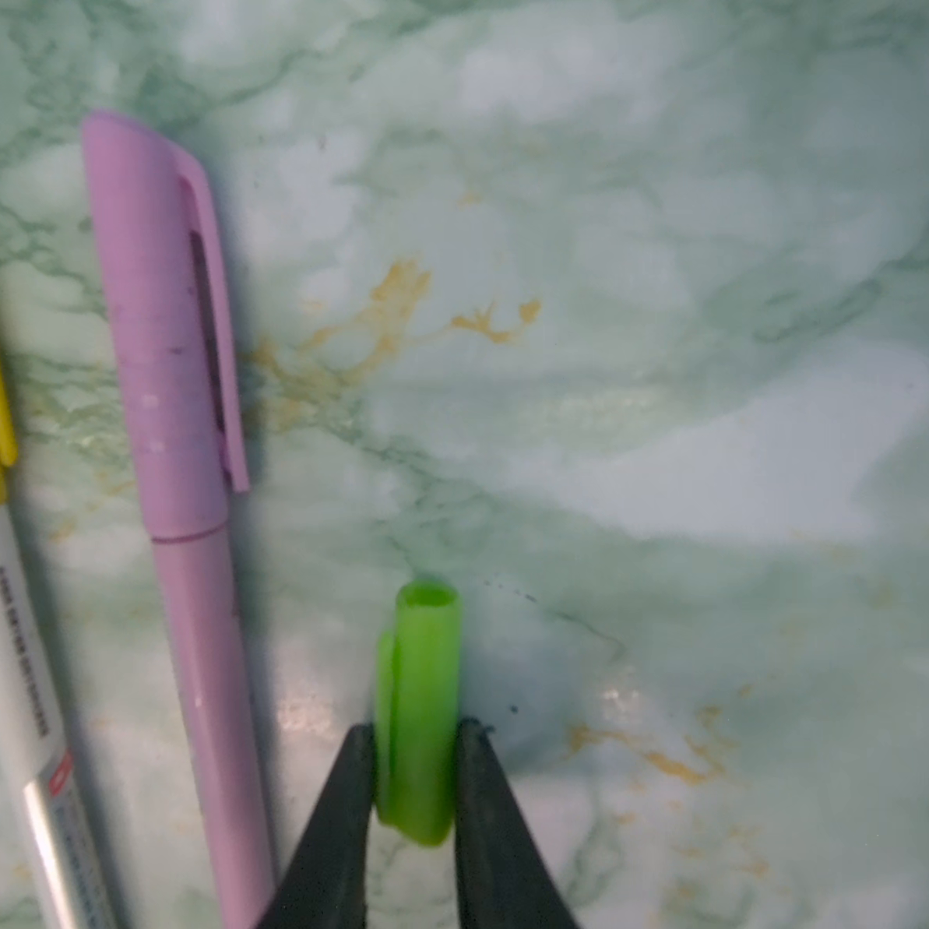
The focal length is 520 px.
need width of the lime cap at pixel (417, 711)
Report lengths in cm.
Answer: 1.4 cm
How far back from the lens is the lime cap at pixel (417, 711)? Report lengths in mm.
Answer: 86 mm
